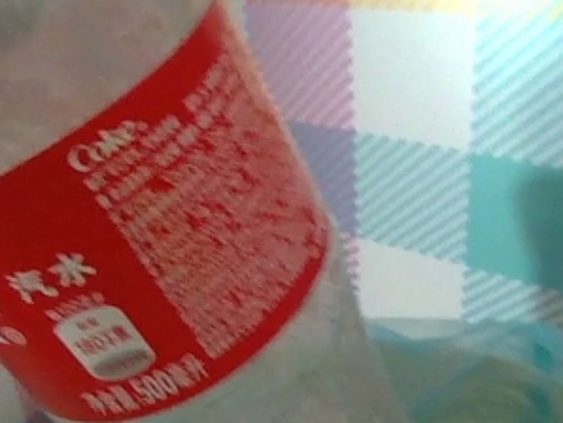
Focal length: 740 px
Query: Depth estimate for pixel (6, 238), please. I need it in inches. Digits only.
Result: 3.6
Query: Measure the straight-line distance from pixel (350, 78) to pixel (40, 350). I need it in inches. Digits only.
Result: 17.2
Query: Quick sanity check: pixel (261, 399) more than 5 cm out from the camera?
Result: Yes.
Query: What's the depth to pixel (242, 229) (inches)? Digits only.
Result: 4.2
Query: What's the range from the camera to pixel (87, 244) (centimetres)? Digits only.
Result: 9.3
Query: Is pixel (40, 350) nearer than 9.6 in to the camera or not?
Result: Yes.
